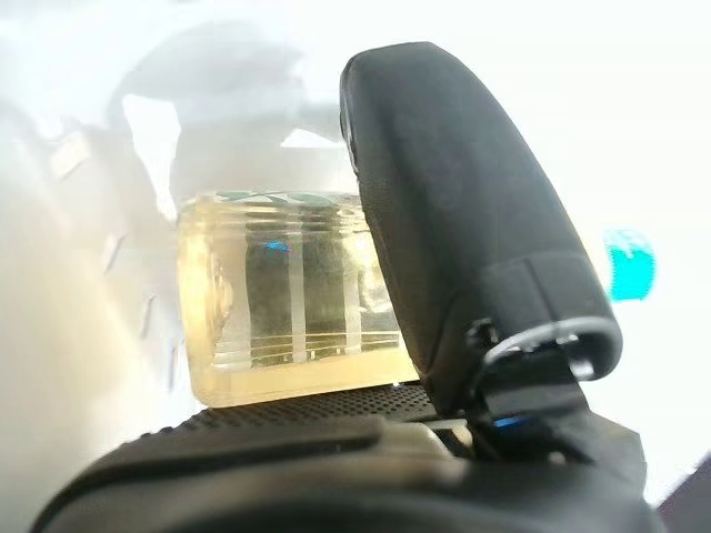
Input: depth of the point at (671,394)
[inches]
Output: About 10.5 in from the camera.
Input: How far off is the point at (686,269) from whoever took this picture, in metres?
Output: That's 0.233 m.
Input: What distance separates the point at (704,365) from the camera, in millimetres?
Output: The point at (704,365) sits about 244 mm away.
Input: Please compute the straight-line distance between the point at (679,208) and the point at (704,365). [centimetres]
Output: It's about 12.1 cm.
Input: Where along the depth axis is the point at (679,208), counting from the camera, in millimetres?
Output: I'd say 223 mm.
